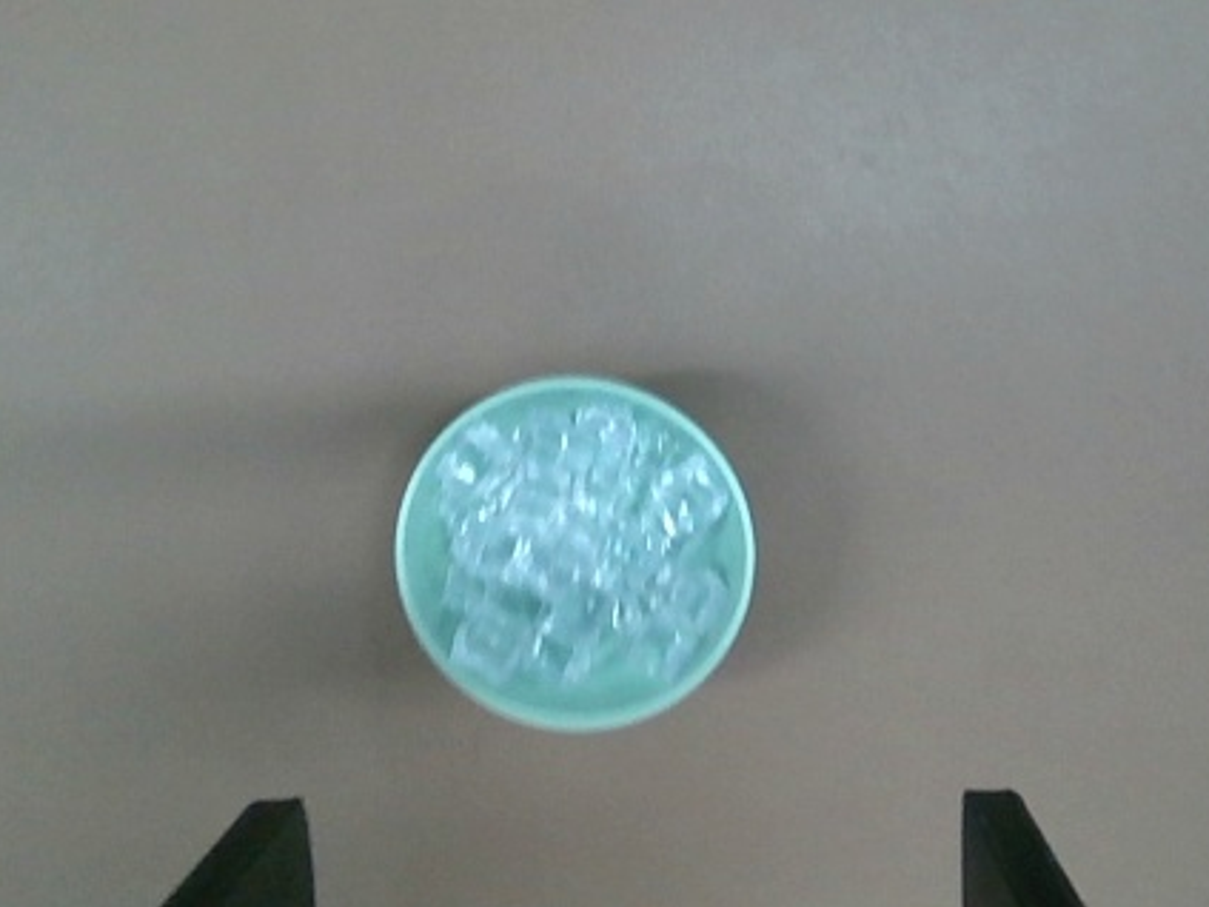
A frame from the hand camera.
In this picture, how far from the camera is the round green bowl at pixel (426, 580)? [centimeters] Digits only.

42.2

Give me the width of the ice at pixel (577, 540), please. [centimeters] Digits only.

9.9

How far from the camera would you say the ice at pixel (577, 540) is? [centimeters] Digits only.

42.5

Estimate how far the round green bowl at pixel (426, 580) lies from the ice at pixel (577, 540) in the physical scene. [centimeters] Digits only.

5.9

